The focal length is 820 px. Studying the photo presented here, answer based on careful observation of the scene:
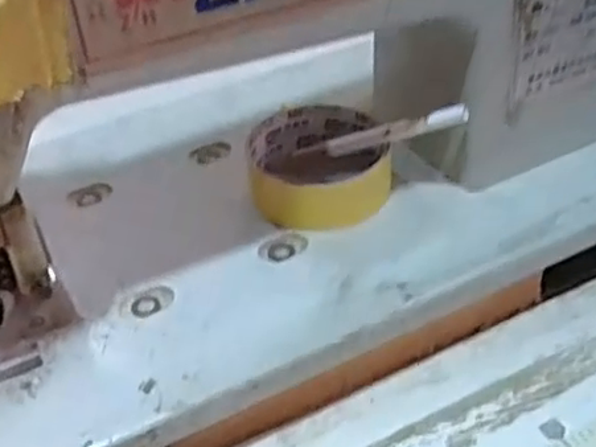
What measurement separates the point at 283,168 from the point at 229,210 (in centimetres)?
4.4

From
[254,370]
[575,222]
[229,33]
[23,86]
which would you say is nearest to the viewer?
[23,86]

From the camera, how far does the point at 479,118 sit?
1.416 feet

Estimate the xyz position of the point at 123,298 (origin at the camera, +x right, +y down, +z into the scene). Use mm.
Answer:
(-88, 38, 416)

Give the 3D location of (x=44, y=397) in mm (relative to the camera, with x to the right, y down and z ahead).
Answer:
(-113, 78, 371)

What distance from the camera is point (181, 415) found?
1.185ft

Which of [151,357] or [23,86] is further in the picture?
[151,357]

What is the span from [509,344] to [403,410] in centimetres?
7.3

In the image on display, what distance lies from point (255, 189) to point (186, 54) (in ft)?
0.417

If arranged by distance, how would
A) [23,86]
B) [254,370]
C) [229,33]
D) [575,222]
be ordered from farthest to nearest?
[575,222], [254,370], [229,33], [23,86]

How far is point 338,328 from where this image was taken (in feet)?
1.277

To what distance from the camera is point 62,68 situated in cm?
31.2

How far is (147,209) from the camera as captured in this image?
18.48 inches

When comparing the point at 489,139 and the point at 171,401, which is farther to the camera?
the point at 489,139

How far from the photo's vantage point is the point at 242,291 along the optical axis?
41.2 centimetres

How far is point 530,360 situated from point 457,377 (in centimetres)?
4.1

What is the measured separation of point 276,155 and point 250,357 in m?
0.150

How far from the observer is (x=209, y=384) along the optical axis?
1.214 ft

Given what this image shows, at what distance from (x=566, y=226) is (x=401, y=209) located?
88 mm

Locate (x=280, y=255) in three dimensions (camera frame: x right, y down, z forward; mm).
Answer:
(-9, 17, 432)

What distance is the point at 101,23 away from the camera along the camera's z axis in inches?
12.22

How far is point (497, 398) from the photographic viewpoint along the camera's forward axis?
0.417 metres

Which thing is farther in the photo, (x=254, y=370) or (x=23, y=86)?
(x=254, y=370)
